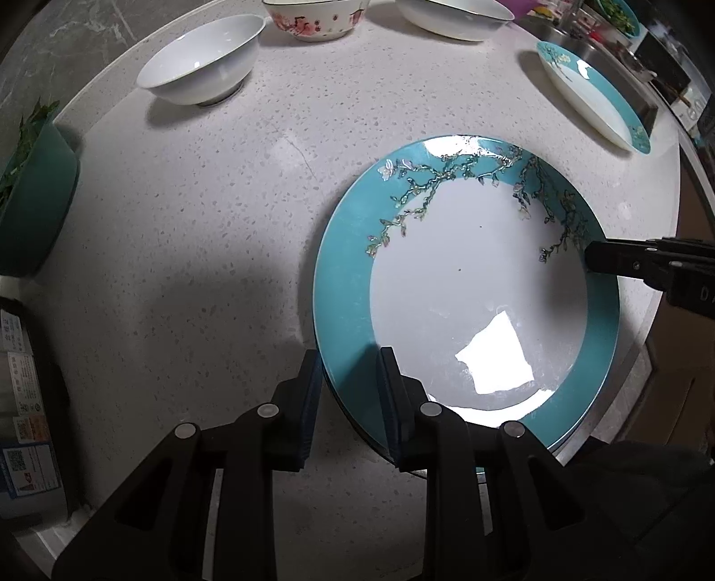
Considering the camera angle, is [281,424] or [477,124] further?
[477,124]

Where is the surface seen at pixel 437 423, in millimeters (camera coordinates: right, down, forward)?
(24, 39, 73)

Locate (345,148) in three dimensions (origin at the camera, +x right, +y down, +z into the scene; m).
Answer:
(-0.008, -0.098, 0.172)

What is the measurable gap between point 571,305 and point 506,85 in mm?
240

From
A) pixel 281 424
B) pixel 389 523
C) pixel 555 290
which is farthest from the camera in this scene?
pixel 555 290

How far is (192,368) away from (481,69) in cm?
38.4

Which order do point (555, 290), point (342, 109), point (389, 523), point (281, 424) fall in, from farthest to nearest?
point (342, 109) > point (555, 290) > point (389, 523) > point (281, 424)

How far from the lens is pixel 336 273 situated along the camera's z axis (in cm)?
14.7

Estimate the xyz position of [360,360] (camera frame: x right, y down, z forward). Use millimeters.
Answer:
(2, 35, 136)

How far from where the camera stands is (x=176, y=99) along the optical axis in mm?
145

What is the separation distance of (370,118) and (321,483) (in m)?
0.246

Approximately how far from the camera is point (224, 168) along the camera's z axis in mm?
167

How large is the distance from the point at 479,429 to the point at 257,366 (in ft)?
0.376

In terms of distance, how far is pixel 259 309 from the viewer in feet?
0.481

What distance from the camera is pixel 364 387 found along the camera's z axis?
5.15 inches

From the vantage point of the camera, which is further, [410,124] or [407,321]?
[410,124]

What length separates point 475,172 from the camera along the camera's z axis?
164 mm

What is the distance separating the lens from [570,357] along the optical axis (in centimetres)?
14.5

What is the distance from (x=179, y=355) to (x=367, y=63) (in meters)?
0.291

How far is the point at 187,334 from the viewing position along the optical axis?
0.464 feet

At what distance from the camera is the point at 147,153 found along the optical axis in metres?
0.171

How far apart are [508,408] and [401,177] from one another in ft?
0.518

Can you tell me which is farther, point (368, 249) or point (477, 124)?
point (477, 124)
